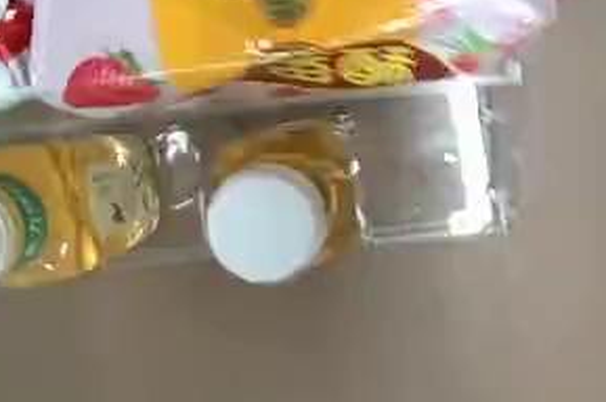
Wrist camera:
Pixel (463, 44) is 6.3 inches above the tabletop.
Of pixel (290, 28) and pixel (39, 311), pixel (290, 28) is higher.
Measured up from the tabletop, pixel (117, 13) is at 7.0 inches.
